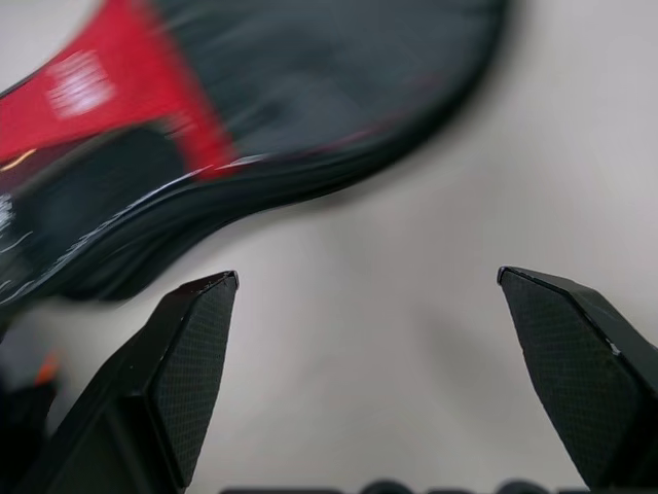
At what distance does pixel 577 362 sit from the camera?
7.3 centimetres

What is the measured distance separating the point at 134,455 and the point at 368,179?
0.144m

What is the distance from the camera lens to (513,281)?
0.099m

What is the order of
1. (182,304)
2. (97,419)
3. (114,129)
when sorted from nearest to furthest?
(97,419) → (182,304) → (114,129)

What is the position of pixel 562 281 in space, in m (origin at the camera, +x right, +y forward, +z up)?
(0.050, 0.085, -0.007)

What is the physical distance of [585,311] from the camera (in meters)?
0.072

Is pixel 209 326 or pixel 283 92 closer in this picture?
pixel 209 326

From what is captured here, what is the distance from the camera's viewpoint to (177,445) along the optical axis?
6.5 cm

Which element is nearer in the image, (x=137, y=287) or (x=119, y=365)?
(x=119, y=365)

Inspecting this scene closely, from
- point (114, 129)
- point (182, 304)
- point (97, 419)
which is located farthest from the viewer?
point (114, 129)

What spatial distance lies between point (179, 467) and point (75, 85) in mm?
186

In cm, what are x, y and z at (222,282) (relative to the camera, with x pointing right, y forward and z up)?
(-2.3, 9.3, -0.8)

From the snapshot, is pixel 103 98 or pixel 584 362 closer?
pixel 584 362

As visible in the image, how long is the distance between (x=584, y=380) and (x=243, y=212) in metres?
0.147

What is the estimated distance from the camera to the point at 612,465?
0.065m

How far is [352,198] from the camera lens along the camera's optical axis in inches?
7.10

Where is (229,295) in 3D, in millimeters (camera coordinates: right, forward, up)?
(-23, 99, -12)

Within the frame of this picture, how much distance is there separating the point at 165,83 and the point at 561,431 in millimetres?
190

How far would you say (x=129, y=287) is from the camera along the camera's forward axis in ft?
0.637

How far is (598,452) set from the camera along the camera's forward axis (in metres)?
0.067

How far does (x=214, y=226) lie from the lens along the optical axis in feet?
0.619

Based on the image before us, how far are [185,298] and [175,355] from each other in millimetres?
15
